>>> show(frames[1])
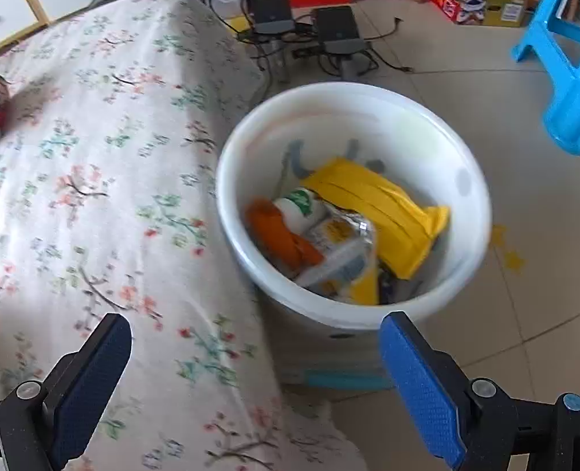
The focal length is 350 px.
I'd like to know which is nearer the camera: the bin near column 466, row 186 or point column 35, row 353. point column 35, row 353
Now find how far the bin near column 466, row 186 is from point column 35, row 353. 31.8 centimetres
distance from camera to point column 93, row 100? 26.9 centimetres
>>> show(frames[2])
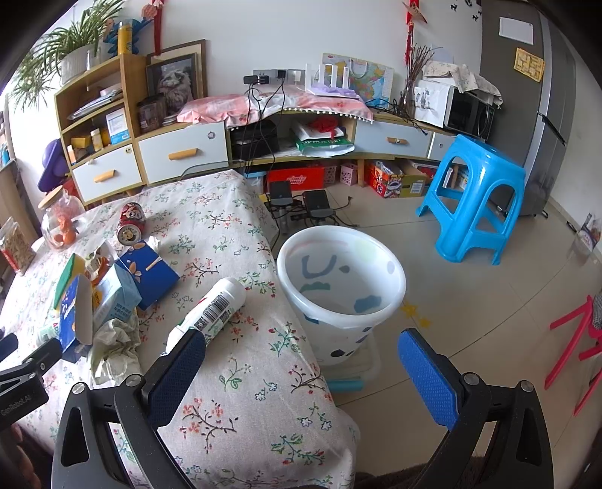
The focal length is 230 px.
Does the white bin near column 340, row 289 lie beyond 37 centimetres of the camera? yes
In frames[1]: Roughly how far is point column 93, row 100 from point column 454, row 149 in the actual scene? 31.0 centimetres
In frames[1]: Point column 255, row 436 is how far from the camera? 15.2 centimetres
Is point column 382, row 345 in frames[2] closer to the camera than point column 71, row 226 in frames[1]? no
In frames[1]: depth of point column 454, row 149 24.4 centimetres
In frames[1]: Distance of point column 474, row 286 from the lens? 49.9 centimetres
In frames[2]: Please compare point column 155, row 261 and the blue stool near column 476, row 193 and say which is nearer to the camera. point column 155, row 261
